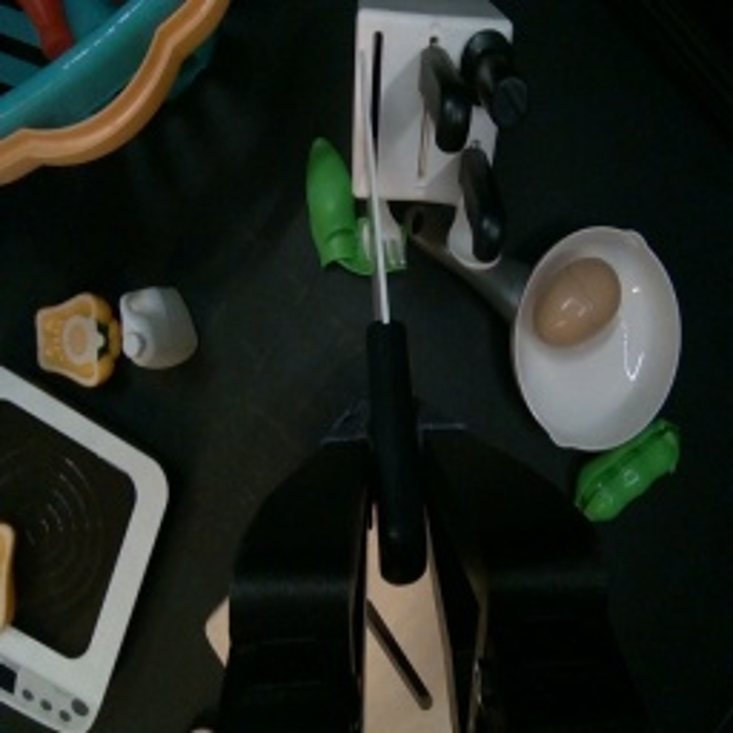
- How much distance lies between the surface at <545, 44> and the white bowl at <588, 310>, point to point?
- about 160 mm
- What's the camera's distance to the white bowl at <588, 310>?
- about 303 mm
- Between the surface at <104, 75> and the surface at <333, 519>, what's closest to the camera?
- the surface at <333, 519>
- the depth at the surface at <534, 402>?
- about 329 mm
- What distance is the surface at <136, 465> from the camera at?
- about 323 mm
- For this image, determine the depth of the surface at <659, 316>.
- about 323 mm
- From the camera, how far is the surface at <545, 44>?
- about 339 mm
